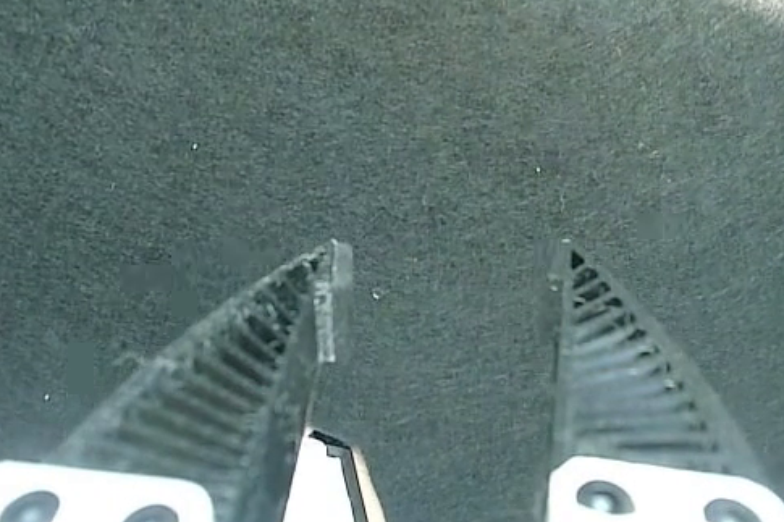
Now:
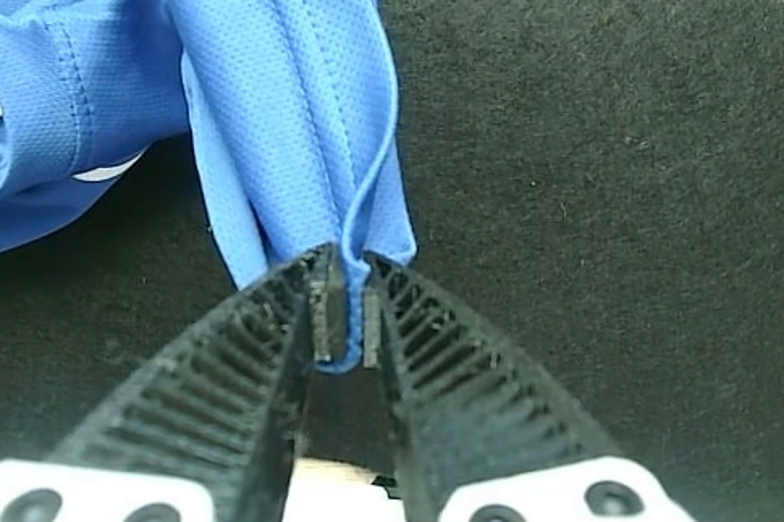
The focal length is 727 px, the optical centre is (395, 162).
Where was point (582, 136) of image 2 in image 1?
[598, 132]
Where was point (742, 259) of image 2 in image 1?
[721, 286]
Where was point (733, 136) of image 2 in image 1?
[742, 164]
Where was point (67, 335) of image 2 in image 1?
[23, 224]
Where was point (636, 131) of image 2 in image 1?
[650, 139]
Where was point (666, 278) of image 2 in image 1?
[644, 290]
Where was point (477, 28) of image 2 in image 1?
out of view
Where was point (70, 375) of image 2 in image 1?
[18, 267]
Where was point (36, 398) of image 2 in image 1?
out of view
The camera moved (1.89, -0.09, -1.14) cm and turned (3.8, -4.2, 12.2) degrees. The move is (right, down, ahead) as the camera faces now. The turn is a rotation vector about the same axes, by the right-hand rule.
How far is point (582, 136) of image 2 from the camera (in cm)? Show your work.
Match in image 1: (598, 132)
Lens distortion: small
Without the rotation = (598, 132) rotated by (-3.8, 4.2, -12.2) degrees = (650, 131)
Shift in x = 650 - 582 = 68 px
Pixels from centre = 650 - 395 = 255 px
Depth = (focal length * move right - pixels from centre * move ahead) / shift = (727 * 1.89 - 255 * (-1.14)) / 68 = (1374.03 - (-290.7)) / 68 = 1664.73 / 68 = 24.5 cm
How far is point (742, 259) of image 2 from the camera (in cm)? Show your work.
Match in image 1: (721, 286)
Lens distortion: small
Without the rotation = (721, 286) rotated by (-3.8, 4.2, -12.2) degrees = (816, 260)
Shift in x = 816 - 742 = 74 px
Pixels from centre = 816 - 395 = 421 px
Depth = (focal length * move right - pixels from centre * move ahead) / shift = (727 * 1.89 - 421 * (-1.14)) / 74 = (1374.03 - (-479.94)) / 74 = 1853.97 / 74 = 25.1 cm
